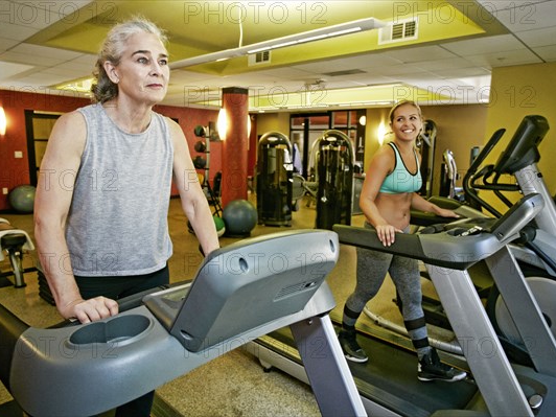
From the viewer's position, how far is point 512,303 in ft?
6.37

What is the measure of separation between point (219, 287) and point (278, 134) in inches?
255

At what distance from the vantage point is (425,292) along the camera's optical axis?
3.74 meters

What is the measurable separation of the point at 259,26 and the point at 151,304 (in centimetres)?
426

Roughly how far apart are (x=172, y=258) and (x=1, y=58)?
320cm

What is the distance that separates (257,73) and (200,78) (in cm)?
102

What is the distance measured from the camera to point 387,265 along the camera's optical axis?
6.89 feet

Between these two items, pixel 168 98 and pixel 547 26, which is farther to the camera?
pixel 168 98

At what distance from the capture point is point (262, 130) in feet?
42.8

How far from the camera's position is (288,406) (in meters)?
2.10

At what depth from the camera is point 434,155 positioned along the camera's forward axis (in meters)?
9.45

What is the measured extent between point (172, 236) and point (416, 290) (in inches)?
181

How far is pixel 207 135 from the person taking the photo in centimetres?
692

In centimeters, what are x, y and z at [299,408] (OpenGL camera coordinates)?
(11, -105, -209)

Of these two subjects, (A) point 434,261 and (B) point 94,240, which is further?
(A) point 434,261

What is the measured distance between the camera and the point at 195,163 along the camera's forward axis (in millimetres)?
6632

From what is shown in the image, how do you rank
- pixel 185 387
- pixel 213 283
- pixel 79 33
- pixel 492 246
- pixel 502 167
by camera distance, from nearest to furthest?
pixel 213 283 < pixel 492 246 < pixel 185 387 < pixel 502 167 < pixel 79 33

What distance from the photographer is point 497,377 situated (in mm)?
1546

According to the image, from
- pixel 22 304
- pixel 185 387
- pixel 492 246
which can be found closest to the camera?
pixel 492 246

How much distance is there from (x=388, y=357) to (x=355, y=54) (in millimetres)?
3194

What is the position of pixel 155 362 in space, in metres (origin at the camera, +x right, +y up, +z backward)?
(-0.23, -0.28, -0.74)

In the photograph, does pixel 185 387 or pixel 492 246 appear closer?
pixel 492 246

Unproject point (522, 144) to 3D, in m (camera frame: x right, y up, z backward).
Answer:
(1.70, 0.44, -2.74)
